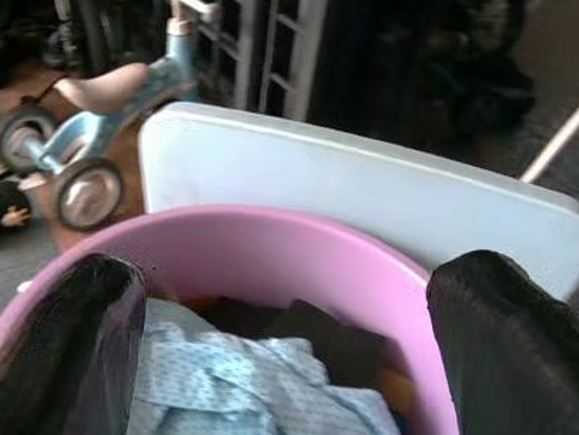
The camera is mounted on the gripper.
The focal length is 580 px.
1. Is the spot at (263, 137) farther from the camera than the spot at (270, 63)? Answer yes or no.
No
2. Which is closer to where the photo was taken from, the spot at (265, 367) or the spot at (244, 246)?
The spot at (265, 367)
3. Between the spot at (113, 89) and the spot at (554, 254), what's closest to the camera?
The spot at (554, 254)
